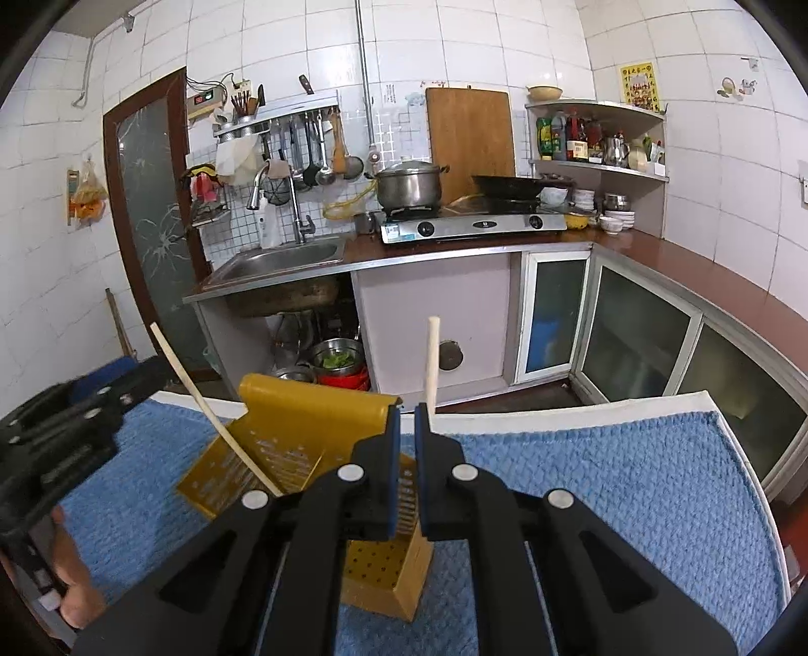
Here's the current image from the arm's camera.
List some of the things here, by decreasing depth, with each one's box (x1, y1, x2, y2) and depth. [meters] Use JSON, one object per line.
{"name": "stainless steel pot", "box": [353, 212, 377, 235], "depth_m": 1.340}
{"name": "stainless steel pot", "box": [272, 366, 316, 384], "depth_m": 1.320}
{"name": "stainless steel pot", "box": [309, 338, 365, 377], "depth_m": 1.288}
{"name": "metal faucet", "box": [246, 160, 316, 245], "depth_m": 1.272}
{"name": "wooden cutting board", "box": [426, 88, 515, 205], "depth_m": 1.262}
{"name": "stainless steel pot", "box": [603, 193, 631, 211], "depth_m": 1.251}
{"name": "metal ladle", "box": [288, 116, 311, 191], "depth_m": 1.209}
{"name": "metal ladle", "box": [315, 110, 336, 186], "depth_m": 1.187}
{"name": "yellow bowl", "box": [565, 214, 588, 230], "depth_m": 1.143}
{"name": "yellow bowl", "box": [528, 86, 563, 102], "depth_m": 1.124}
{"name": "stainless steel sink", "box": [203, 238, 345, 290], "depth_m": 1.104}
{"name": "black wok", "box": [472, 174, 574, 200], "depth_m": 1.081}
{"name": "stainless steel pot", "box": [375, 160, 449, 211], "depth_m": 1.020}
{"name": "metal kettle", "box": [603, 135, 630, 168], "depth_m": 1.005}
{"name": "gas stove", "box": [381, 197, 566, 244], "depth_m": 1.002}

